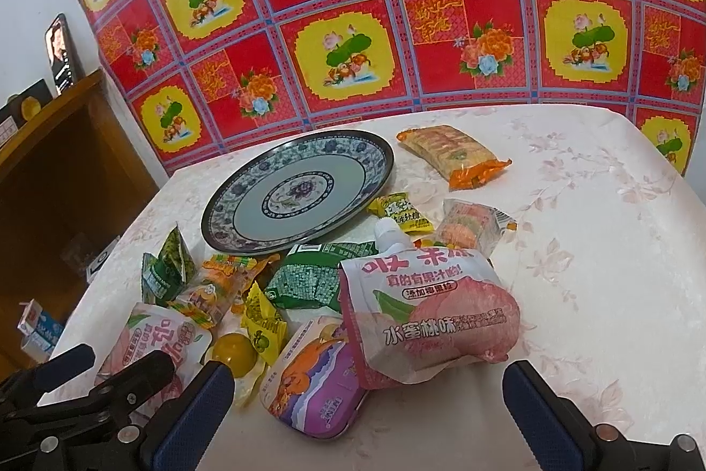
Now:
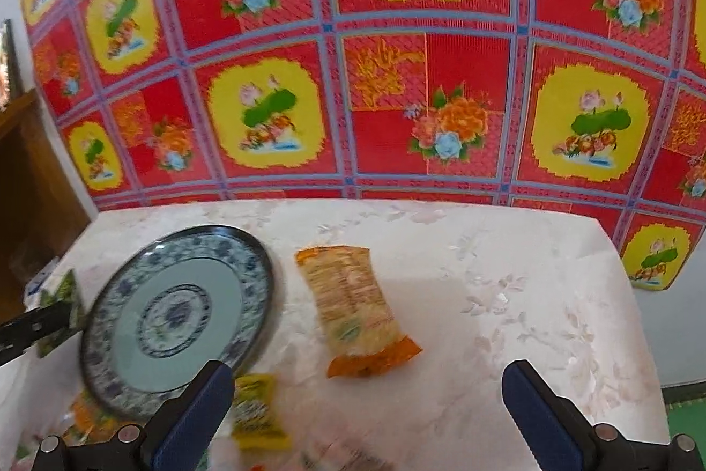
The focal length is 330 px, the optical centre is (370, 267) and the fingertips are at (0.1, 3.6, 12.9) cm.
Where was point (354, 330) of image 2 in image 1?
[462, 154]
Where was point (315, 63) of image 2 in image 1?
[383, 13]
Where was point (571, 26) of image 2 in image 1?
out of view
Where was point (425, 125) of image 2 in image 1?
[469, 52]
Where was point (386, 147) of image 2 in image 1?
[443, 71]
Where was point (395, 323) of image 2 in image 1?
[489, 150]
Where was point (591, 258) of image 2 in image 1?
[609, 124]
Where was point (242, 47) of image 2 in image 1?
[323, 5]
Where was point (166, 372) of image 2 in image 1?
[304, 221]
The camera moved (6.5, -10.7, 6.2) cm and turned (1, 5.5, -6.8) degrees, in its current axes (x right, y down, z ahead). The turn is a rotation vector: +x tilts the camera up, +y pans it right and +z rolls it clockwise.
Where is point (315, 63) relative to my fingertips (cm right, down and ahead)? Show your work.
In image 1: (383, 13)
Lens distortion: too large to triangulate
Depth ~ 22.7 cm
Right of the camera ~ -4.4 cm
Down from the camera ~ -16.5 cm
From the fingertips = (right, down, depth) - fingertips = (-4.4, -16.5, 22.7) - (0.1, 3.6, 12.9) = (-4.5, -20.1, 9.8) cm
Between the fingers? no
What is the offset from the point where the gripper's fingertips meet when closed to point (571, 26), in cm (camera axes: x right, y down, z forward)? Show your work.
In image 1: out of view, so can't triangulate
Depth ~ 16.1 cm
Right of the camera ~ 15.0 cm
Down from the camera ~ -18.0 cm
From the fingertips = (right, down, depth) - fingertips = (15.0, -18.0, 16.1) - (0.1, 3.6, 12.9) = (14.9, -21.6, 3.2) cm
Between the fingers? no
